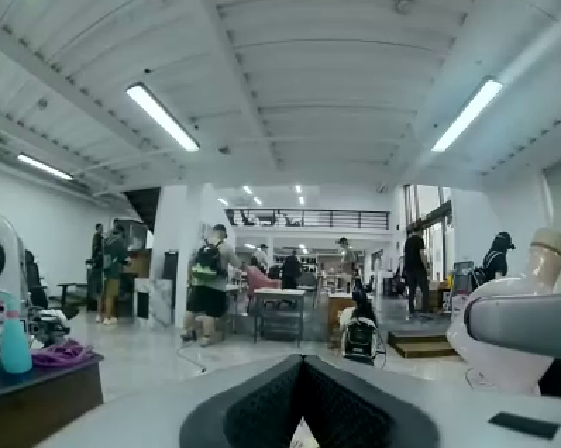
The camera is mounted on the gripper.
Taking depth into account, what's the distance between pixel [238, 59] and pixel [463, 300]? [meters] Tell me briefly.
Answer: Around 4.21 metres, point to point.
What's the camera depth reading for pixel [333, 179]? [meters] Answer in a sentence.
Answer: It's about 3.45 metres away.
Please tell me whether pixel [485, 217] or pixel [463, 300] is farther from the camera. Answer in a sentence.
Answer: That would be pixel [485, 217].
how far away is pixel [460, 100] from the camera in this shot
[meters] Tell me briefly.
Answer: Depth: 1.65 metres.
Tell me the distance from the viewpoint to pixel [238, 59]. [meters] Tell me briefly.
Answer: Around 1.70 metres.
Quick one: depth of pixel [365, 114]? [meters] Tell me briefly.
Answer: 2.23 metres or so.
